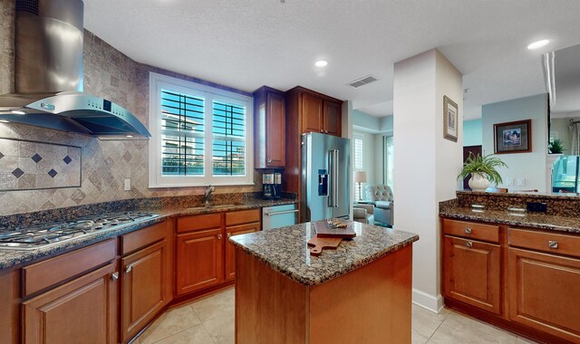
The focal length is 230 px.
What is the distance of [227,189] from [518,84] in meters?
4.21

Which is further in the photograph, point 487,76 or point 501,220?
point 487,76

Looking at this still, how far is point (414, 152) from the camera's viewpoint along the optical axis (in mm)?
2361

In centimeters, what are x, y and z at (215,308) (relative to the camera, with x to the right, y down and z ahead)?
(-72, 131, 224)

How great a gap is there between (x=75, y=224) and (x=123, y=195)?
79 cm

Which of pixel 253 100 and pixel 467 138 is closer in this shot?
pixel 253 100

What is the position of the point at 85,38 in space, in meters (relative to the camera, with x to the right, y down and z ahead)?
(-1.71, -1.12, 1.96)

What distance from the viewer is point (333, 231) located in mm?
1381

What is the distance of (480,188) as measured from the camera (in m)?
2.54

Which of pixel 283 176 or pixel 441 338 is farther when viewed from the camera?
pixel 283 176

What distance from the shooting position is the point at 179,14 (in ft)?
5.84

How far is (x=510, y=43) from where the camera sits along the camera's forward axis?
215cm

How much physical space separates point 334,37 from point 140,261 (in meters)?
2.46

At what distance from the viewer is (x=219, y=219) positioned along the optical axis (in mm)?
2467

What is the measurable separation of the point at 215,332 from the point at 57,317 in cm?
105

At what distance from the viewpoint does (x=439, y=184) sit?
227cm

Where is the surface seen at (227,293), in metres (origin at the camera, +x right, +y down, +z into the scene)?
(-0.68, 1.31, 2.51)

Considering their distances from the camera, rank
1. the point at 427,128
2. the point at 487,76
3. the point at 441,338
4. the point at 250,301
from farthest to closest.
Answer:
1. the point at 487,76
2. the point at 427,128
3. the point at 441,338
4. the point at 250,301

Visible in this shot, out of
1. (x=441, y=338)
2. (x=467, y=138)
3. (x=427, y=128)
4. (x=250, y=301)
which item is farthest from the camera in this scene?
(x=467, y=138)

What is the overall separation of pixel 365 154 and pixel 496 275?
4747mm

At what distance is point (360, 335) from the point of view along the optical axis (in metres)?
1.05

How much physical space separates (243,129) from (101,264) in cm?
234

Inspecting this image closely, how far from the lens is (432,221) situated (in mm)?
2223
